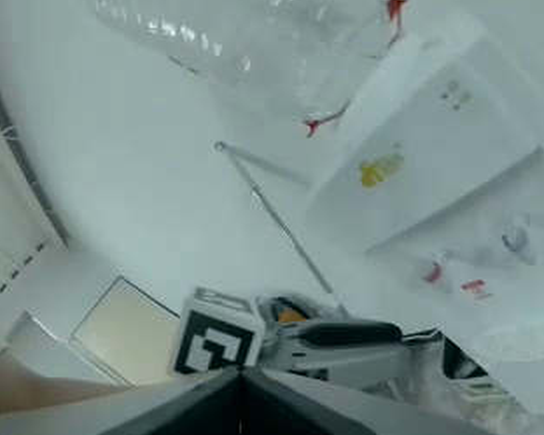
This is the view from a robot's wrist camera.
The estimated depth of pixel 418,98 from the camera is 0.20 meters.
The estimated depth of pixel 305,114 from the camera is 0.35 meters.
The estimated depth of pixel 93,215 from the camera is 1.81 meters.
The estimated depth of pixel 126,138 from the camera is 0.95 meters.
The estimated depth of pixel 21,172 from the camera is 1.70 meters.
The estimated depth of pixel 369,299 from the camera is 0.94 meters.
